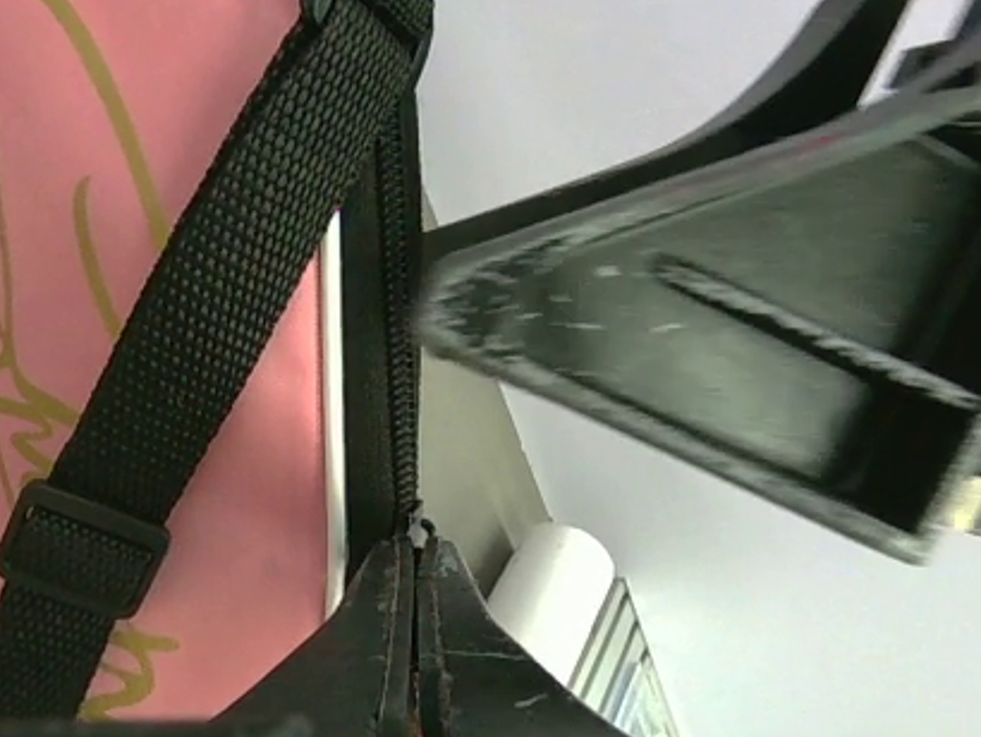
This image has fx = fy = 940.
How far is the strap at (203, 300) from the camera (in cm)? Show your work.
Physical span ≈ 1.9 cm
Opposite edges: (152, 273), (268, 335)
Apparent span = √((268 − 152)² + (335 − 273)²) = 132 px
Depth = focal length × physical span ÷ apparent span = 940 × 1.9 ÷ 132 = 13.5 cm
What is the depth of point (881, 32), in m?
0.179
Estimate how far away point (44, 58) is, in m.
0.149
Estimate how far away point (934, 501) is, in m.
0.140
